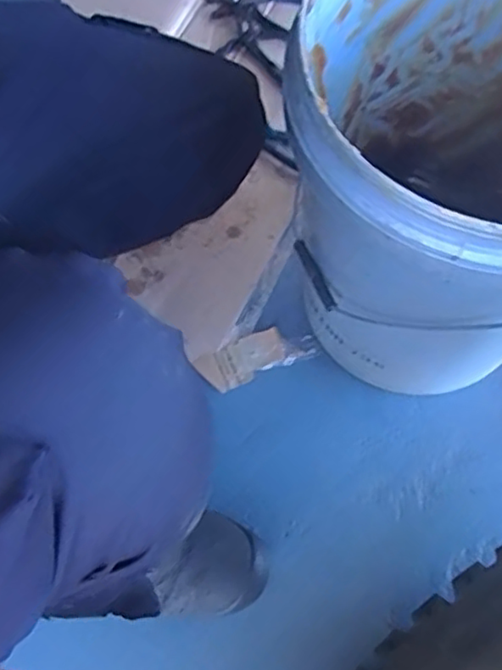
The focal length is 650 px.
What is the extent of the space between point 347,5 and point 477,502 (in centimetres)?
50.1

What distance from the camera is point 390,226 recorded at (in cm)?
41.4

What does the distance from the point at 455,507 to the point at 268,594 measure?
0.222 metres

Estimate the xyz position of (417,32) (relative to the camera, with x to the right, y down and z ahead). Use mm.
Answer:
(152, -275, 599)

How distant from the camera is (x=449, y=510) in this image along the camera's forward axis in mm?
685

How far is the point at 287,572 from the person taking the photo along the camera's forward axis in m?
0.658

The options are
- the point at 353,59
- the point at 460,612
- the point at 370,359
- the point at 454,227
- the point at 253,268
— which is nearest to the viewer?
the point at 454,227

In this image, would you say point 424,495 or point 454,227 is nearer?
point 454,227

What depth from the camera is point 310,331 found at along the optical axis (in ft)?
2.495

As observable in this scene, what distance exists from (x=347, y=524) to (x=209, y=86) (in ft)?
1.507

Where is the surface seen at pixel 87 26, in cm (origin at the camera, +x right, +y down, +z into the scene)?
(-14.1, -26.5, 57.5)

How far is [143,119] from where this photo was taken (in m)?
0.575

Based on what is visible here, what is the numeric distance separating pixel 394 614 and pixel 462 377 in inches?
9.88

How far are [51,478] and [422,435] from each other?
0.559 metres

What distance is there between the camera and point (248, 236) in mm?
806

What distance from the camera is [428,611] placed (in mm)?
563

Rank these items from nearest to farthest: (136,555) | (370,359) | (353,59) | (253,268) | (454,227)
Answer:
(136,555) → (454,227) → (353,59) → (370,359) → (253,268)

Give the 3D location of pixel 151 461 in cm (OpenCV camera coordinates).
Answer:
(-3.9, 5.0, 25.5)

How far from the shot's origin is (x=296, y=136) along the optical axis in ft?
1.475

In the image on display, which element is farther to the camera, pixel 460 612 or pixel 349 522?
pixel 349 522

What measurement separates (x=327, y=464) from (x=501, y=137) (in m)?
0.398

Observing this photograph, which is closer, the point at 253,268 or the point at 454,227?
the point at 454,227

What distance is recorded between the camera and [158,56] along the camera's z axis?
58.8 cm
